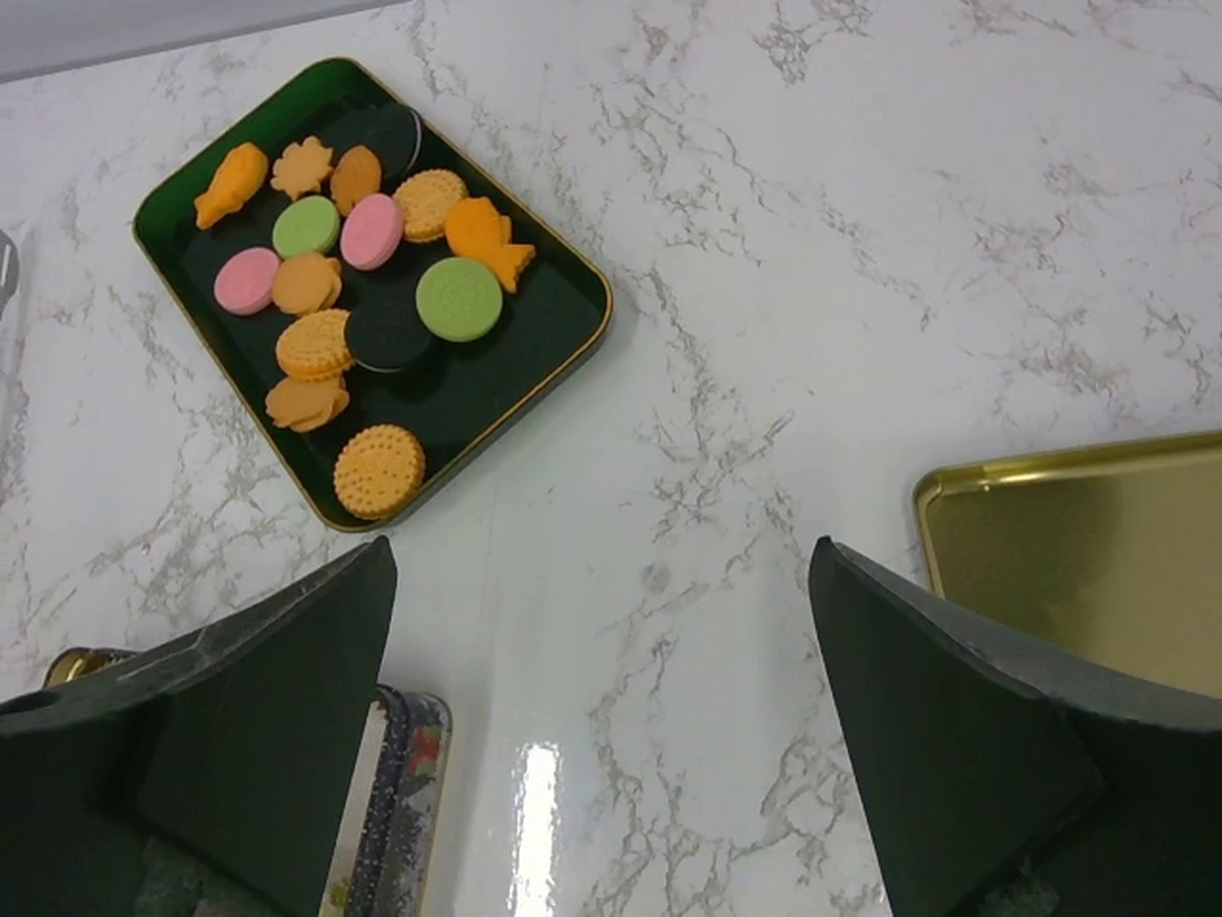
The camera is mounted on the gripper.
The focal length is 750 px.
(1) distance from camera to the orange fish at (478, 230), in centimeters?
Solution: 40.4 cm.
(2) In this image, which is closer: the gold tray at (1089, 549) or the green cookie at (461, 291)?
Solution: The gold tray.
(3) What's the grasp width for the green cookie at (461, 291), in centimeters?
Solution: 4.3 cm.
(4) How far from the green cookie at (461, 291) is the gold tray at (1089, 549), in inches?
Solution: 12.1 in.
